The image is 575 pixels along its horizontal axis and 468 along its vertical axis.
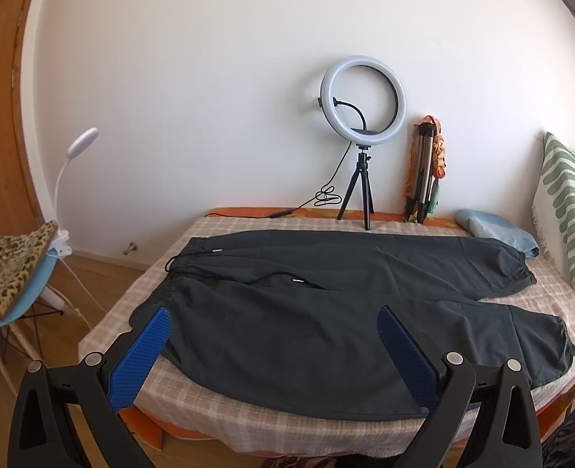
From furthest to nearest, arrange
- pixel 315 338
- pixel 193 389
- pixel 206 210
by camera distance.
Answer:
pixel 206 210
pixel 315 338
pixel 193 389

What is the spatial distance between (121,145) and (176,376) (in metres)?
0.900

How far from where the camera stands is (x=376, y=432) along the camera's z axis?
20.0 centimetres

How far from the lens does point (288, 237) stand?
58.0 cm

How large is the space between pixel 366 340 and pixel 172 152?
2.674 ft

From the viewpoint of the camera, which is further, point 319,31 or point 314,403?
point 319,31

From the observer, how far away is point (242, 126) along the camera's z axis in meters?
0.695

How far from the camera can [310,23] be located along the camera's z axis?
1.657 ft

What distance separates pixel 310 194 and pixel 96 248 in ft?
4.044

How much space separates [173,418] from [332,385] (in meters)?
0.242

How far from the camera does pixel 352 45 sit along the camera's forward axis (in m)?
0.524

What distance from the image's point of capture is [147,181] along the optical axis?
0.839m

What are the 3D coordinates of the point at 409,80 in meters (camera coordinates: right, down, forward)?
(0.360, -0.438, 0.546)

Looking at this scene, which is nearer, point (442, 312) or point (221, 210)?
point (442, 312)

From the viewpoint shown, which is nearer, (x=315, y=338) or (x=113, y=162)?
(x=315, y=338)

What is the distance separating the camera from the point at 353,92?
587 millimetres

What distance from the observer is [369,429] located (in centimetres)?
20.5

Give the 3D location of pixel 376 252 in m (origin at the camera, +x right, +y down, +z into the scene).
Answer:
(0.200, 0.042, 0.525)

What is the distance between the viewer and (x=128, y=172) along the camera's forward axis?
32.64 inches

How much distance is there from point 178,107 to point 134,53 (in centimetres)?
32.0

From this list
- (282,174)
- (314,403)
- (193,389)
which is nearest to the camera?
(314,403)

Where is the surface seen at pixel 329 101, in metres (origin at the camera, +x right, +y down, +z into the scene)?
(0.107, -0.327, 0.543)

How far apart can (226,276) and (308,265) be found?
6.40 inches
